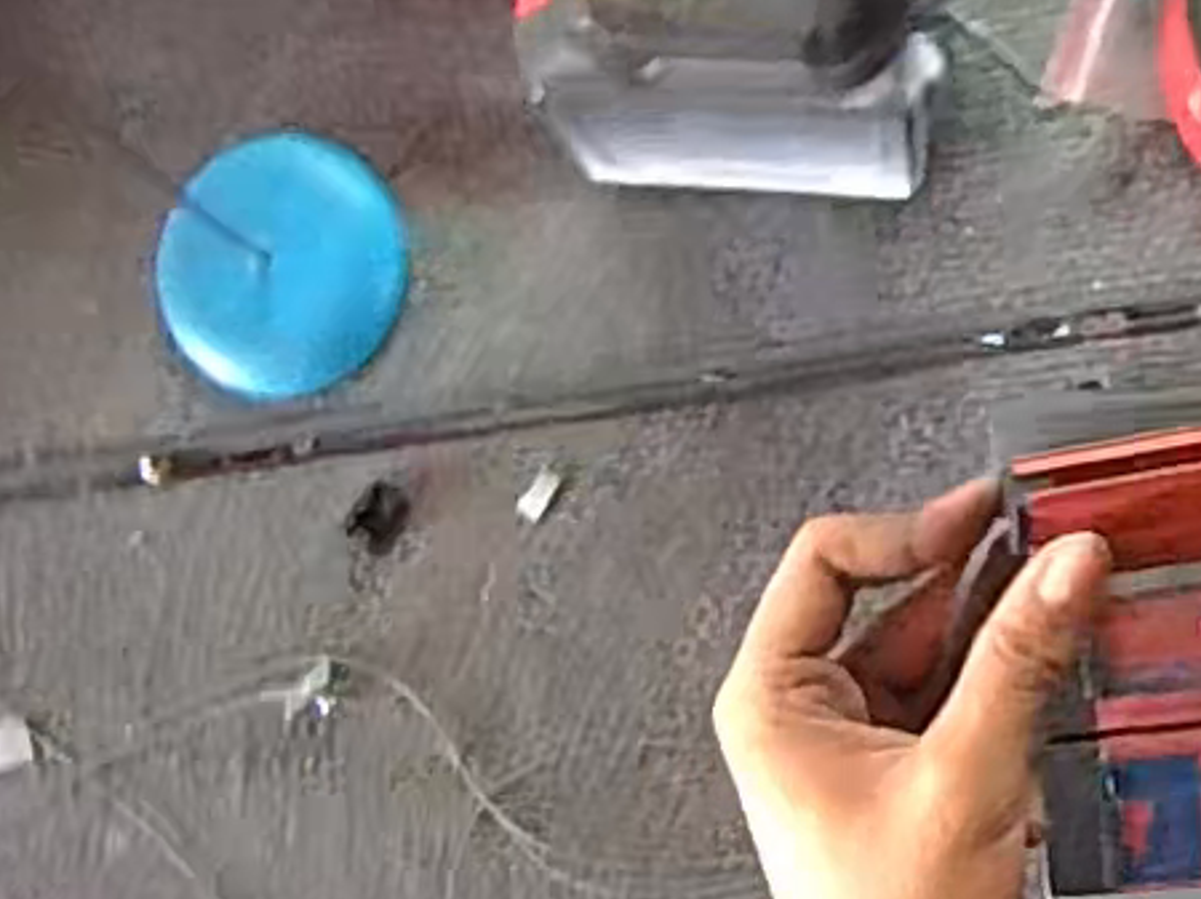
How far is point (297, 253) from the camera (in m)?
0.511
